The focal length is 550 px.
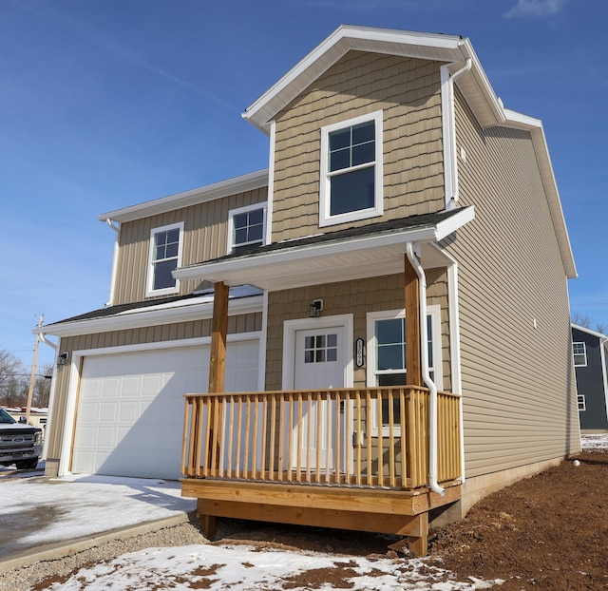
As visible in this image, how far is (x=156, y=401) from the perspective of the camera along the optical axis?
10203 millimetres

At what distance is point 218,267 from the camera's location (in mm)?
7055

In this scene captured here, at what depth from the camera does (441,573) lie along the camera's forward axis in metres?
4.58

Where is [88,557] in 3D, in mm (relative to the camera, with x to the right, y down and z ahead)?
(-1912, 2325, 4918)

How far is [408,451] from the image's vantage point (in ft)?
17.5

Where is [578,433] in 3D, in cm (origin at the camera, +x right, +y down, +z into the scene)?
(762, 384, 1539)

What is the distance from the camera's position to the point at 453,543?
5.44 metres

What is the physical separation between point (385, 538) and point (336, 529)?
594 millimetres

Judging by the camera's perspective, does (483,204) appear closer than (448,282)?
No

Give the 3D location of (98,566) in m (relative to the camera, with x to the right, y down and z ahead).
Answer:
(-1.76, 2.32, 4.73)

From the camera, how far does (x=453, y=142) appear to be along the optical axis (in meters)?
7.18

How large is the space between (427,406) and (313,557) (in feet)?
5.98

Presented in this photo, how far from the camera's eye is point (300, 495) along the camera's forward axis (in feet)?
18.9

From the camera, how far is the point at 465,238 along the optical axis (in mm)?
7375

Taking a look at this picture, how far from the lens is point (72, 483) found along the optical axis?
9445 mm

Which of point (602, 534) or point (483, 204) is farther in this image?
point (483, 204)

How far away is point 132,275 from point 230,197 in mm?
2985

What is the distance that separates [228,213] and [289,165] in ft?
10.1

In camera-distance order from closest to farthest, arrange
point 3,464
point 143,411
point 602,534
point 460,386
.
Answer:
point 602,534, point 460,386, point 143,411, point 3,464

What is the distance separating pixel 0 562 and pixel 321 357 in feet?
14.4

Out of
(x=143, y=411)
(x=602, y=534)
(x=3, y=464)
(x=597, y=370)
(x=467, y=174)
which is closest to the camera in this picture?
(x=602, y=534)

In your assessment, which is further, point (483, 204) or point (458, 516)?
point (483, 204)

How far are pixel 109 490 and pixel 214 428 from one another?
2.95 m
